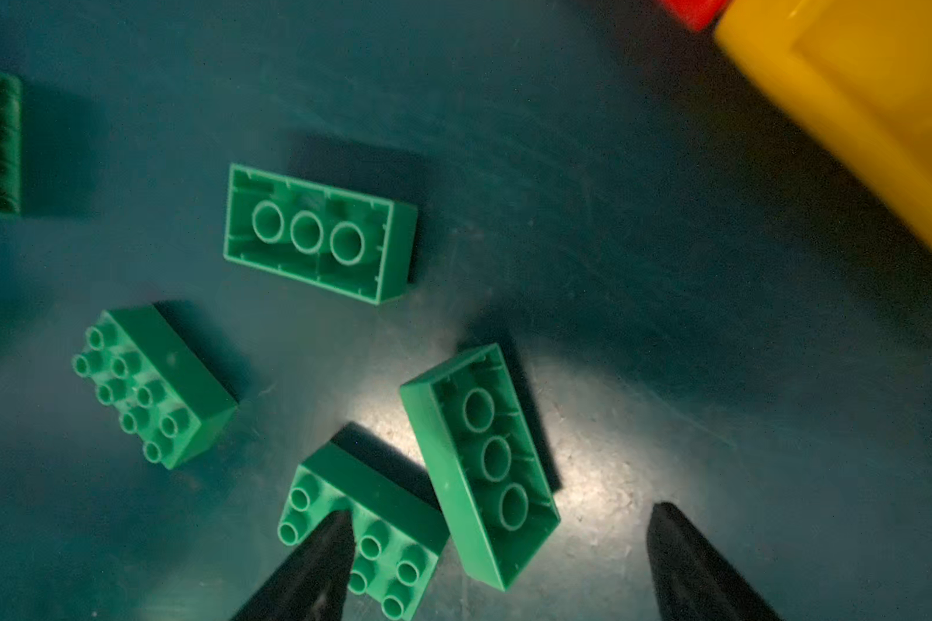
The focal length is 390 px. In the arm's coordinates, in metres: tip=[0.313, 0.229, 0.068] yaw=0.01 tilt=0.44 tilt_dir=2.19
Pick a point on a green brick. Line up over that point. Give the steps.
Green brick: pixel (481, 461)
Where the gripper would land: (508, 460)
Gap right in the picture ≈ -0.007 m
Gap up in the picture ≈ 0.002 m
Picture right, in the arm's axes = (cos(yaw), sin(yaw)) = (cos(0.01), sin(0.01)) = (1.000, 0.010)
Picture up, in the arm's axes = (-sin(yaw), cos(yaw)) = (-0.010, 1.000)
Move = gap right × picture right + gap up × picture up = -0.007 × (1.000, 0.010) + 0.002 × (-0.010, 1.000) = (-0.007, 0.002) m
Target = tip + move = (0.313, 0.229) + (-0.007, 0.002) = (0.306, 0.231) m
Length of the move = √((-0.007)² + 0.002²) = 0.007 m
Lined up before the move (within 0.02 m)? 0.007 < 0.02, so yes
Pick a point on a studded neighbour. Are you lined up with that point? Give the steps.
Studded neighbour: pixel (371, 491)
Where the gripper would land: (508, 460)
Gap right in the picture ≈ -0.056 m
Gap up in the picture ≈ -0.023 m
Picture right, in the arm's axes = (cos(yaw), sin(yaw)) = (cos(0.01), sin(0.01)) = (1.000, 0.010)
Picture up, in the arm's axes = (-sin(yaw), cos(yaw)) = (-0.010, 1.000)
Move = gap right × picture right + gap up × picture up = -0.056 × (1.000, 0.010) + (-0.023) × (-0.010, 1.000) = (-0.056, -0.024) m
Target = tip + move = (0.313, 0.229) + (-0.056, -0.024) = (0.257, 0.205) m
Length of the move = √((-0.056)² + (-0.024)²) = 0.061 m
Lined up (within 0.02 m)? 0.061 ≥ 0.02, so no
